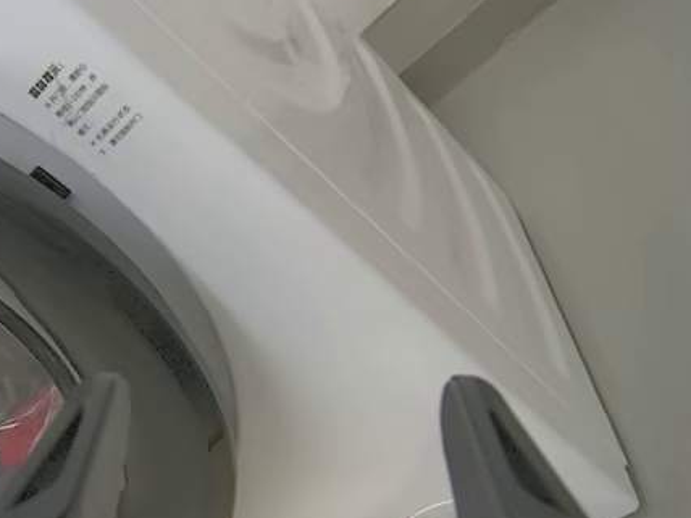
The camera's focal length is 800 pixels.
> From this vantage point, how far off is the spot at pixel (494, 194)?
0.797 meters
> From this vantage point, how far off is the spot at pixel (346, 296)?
0.434 meters
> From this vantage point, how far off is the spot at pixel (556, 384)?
0.545 meters
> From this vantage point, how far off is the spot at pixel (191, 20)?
0.430 meters
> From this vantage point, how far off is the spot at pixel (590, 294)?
0.733 meters
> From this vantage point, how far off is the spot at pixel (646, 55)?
0.880 meters
